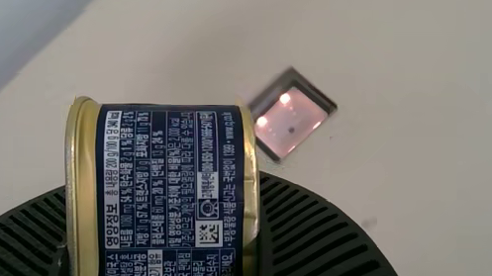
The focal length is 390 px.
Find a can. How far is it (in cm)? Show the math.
Location: (171, 263)
Endpoints: (70, 259), (254, 259)
Span in the image = 254 - 70 = 184 px
True span ≈ 4.6 cm
Depth = focal length · true span / span in the image = 390 · 4.6 / 184 = 9.7 cm
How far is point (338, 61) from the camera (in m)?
0.300
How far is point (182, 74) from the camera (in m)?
0.339
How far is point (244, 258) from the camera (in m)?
0.098
